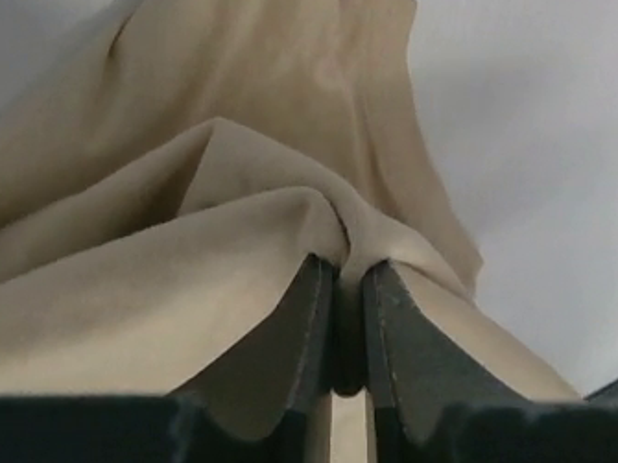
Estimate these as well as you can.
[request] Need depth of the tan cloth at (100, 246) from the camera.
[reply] 22.9 cm.
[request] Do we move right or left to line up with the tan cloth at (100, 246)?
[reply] Left.
